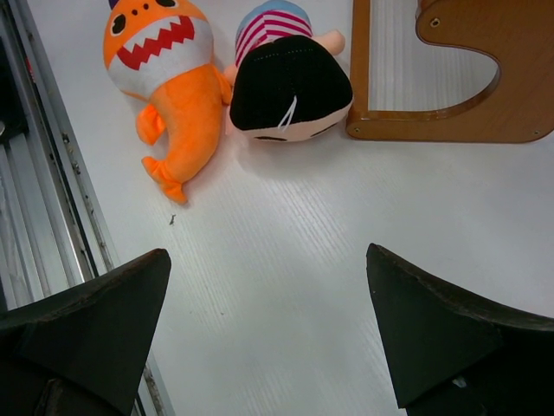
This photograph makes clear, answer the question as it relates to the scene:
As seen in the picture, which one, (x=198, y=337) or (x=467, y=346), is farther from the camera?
(x=198, y=337)

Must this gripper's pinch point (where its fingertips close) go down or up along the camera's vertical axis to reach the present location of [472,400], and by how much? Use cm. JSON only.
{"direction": "down", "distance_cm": 2.1}

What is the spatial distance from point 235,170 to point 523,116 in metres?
0.277

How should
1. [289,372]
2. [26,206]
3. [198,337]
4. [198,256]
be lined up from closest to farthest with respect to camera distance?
[289,372] → [198,337] → [198,256] → [26,206]

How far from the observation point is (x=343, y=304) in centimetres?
31.8

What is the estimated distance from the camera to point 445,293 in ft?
0.295

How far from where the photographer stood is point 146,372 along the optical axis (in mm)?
328

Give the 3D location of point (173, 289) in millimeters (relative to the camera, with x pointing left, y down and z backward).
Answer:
(107, 80, -347)

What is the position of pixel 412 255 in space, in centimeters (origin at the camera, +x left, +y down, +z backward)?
(-12.6, 4.2, -32.3)

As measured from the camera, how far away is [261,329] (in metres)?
0.322

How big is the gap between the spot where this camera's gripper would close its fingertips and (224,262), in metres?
0.207

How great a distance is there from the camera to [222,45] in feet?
1.435

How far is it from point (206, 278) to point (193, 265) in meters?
0.020

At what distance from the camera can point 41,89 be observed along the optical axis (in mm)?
467

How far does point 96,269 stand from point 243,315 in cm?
17.4

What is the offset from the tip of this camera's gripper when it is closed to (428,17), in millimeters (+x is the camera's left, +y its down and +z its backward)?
(-100, -141, -65)

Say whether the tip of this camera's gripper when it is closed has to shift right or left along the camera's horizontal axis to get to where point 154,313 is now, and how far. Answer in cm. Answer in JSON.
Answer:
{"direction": "left", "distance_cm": 4.3}

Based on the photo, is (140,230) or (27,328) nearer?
(27,328)

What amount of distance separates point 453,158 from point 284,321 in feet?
0.769

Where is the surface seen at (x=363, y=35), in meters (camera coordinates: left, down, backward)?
(-0.096, -0.197, -0.381)

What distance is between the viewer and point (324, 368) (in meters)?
0.304

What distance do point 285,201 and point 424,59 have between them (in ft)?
0.752

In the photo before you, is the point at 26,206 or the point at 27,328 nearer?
the point at 27,328

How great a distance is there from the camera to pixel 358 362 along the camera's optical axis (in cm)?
30.1

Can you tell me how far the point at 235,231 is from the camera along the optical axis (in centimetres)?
35.6

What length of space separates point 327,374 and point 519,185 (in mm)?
256

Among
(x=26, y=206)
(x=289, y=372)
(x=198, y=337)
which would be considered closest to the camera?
(x=289, y=372)
